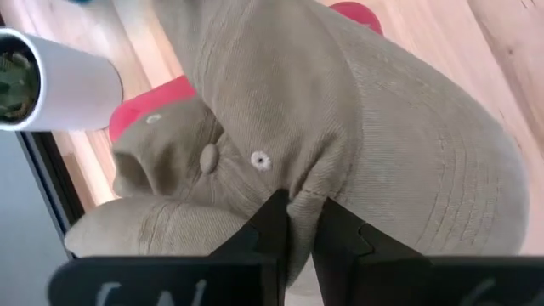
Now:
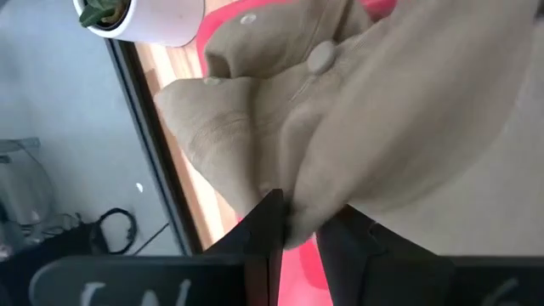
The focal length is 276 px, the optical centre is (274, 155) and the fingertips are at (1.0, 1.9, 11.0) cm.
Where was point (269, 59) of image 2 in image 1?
[176, 153]
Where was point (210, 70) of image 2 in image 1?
[119, 169]
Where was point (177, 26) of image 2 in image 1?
[94, 113]
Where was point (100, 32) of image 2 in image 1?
[7, 127]
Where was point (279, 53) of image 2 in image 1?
[184, 147]
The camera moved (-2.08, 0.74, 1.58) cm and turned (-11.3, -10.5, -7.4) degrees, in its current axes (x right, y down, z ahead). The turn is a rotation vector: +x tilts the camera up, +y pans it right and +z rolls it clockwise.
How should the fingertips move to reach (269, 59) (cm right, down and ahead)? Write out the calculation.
In image 1: (176, 153)
Lens distortion: small
Without the rotation = (176, 153) rotated by (11.3, 10.5, 7.4) degrees = (233, 90)
Shift in x = 233 - 269 = -36 px
Pixels from centre = 233 - 274 = -41 px
Depth = (focal length * move right - pixels from centre * move ahead) / shift = (276 * (-2.08) - (-41) * 1.58) / (-36) = (-574.08 - (-64.78)) / (-36) = -509.3 / (-36) = 14.1 cm
Right of the camera = (x - centre x) * depth / focal length = (269 - 274) * 14.1 / 276 = -0.3 cm
Down from the camera = (y - centre y) * depth / focal length = (59 - 155) * 14.1 / 276 = -4.9 cm
From the fingertips = (right, down, depth) - fingertips = (-0.3, -4.9, 14.1) - (1.0, 1.9, 11.0) = (-1.3, -6.8, 3.1) cm
Between the fingers? no
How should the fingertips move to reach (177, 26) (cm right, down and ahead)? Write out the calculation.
In image 1: (94, 113)
Lens distortion: small
Without the rotation = (94, 113) rotated by (11.3, 10.5, 7.4) degrees = (161, 42)
Shift in x = 161 - 177 = -16 px
Pixels from centre = 161 - 274 = -113 px
Depth = (focal length * move right - pixels from centre * move ahead) / shift = (276 * (-2.08) - (-113) * 1.58) / (-16) = (-574.08 - (-178.54)) / (-16) = -395.54 / (-16) = 24.7 cm
Right of the camera: about -8.8 cm
Down from the camera: about -11.7 cm
From the fingertips = (right, down, depth) - fingertips = (-8.8, -11.7, 24.7) - (1.0, 1.9, 11.0) = (-9.8, -13.6, 13.7) cm
Between the fingers? no
